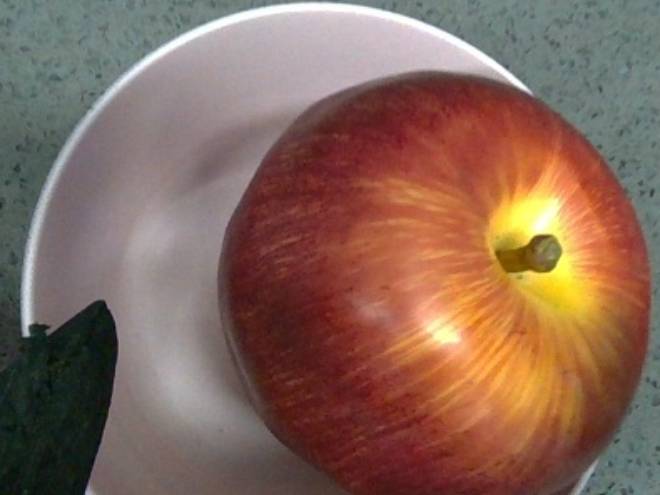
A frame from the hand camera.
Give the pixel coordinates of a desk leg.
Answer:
No desk leg in view, so I can't say.
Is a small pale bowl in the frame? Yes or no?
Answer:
yes
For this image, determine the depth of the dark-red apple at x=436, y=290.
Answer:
roughly 3.8 in
